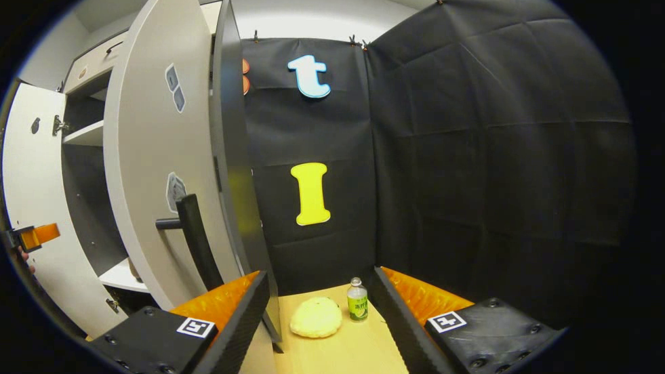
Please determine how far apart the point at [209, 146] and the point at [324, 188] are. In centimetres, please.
81.5 cm
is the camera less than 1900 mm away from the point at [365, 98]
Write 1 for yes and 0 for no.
1
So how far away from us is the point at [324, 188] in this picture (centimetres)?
110.9 cm
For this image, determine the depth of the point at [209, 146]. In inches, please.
12.4 in
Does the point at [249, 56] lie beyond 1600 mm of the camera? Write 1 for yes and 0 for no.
0
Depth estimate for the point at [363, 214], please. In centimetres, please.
121.4 cm
